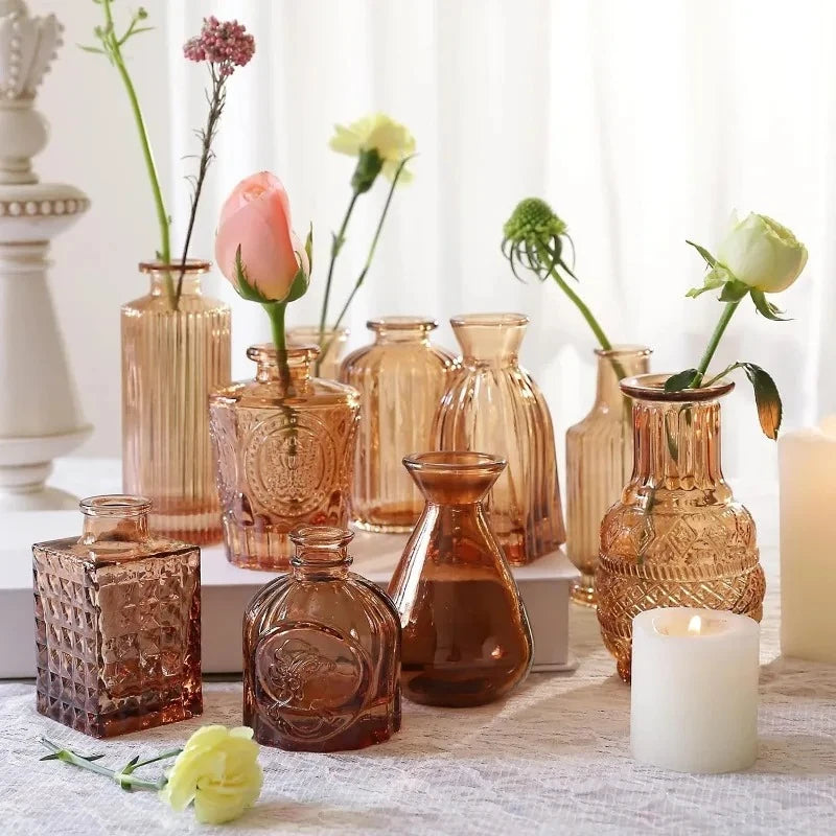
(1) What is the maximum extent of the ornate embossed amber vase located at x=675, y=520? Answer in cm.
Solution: 12.9
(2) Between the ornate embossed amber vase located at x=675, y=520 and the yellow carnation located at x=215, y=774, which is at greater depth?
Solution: ornate embossed amber vase
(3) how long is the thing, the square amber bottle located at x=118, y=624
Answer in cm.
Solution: 10.0
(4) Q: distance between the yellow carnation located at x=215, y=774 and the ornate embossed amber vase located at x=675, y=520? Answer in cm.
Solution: 24.5
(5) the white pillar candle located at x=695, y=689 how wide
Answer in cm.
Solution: 5.0
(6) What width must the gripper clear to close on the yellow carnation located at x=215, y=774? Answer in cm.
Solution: 3.9
